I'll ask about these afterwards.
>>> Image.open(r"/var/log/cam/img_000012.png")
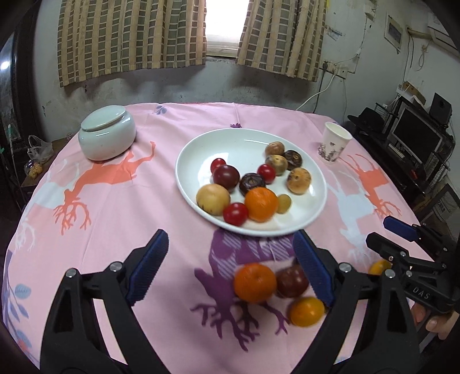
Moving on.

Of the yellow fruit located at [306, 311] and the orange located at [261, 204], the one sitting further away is the orange.
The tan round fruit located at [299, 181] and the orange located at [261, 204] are 98 mm apart.
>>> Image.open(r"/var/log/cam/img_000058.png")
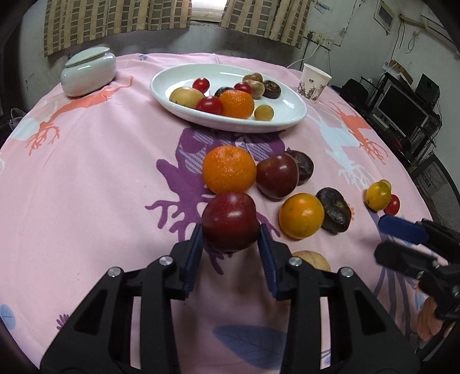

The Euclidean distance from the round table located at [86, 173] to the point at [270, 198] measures 186 mm.
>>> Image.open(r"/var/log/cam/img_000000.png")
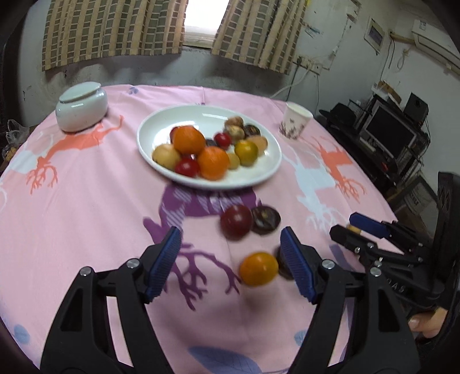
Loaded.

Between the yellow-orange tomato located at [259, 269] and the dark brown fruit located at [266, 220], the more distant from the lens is the dark brown fruit.
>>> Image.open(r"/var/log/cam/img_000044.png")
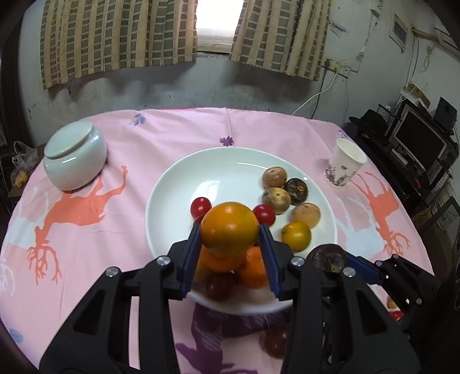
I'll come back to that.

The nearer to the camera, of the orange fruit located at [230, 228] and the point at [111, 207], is the orange fruit located at [230, 228].
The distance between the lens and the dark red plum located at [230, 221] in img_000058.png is 103 mm.
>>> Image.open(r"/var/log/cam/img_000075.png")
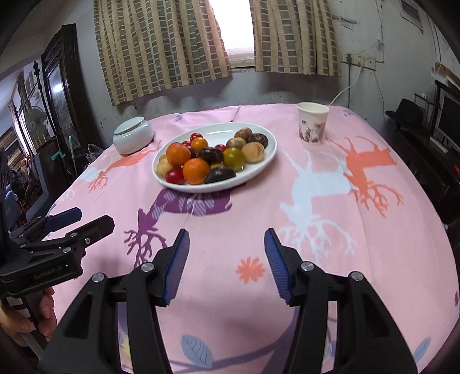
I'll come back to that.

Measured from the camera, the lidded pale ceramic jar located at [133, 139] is 453 mm away.
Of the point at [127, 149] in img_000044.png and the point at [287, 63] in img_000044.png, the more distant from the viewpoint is the point at [287, 63] in img_000044.png.
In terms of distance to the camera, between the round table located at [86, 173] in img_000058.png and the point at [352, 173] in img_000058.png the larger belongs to the point at [352, 173] in img_000058.png.
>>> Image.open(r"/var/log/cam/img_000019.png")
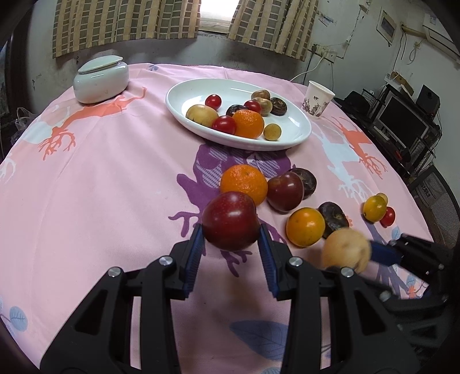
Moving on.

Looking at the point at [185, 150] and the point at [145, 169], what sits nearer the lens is the point at [145, 169].
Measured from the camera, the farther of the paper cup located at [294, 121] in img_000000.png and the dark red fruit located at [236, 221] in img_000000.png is the paper cup.
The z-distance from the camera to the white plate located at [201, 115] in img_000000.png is 371 mm.
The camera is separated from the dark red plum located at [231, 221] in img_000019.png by 103 mm.
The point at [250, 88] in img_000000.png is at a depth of 1001 mm.
